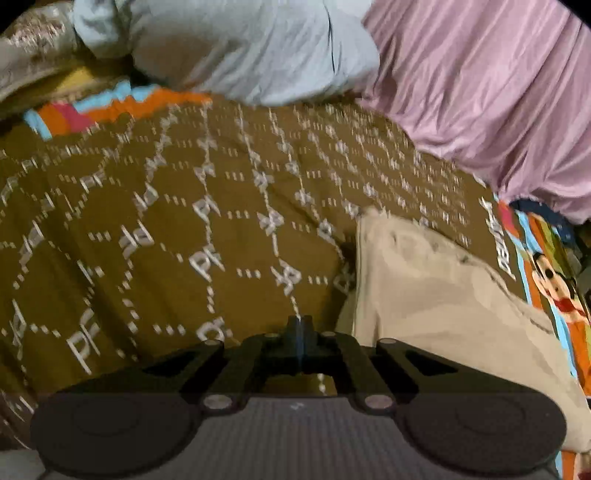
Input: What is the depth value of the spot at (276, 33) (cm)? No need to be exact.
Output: About 46 centimetres.
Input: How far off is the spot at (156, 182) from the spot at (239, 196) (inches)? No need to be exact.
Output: About 4 inches.
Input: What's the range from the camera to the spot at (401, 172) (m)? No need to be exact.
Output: About 0.59 metres.
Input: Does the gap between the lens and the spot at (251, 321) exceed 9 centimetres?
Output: Yes.
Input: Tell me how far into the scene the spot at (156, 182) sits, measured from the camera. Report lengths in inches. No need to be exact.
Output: About 10 inches.
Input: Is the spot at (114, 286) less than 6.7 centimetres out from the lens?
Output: No.
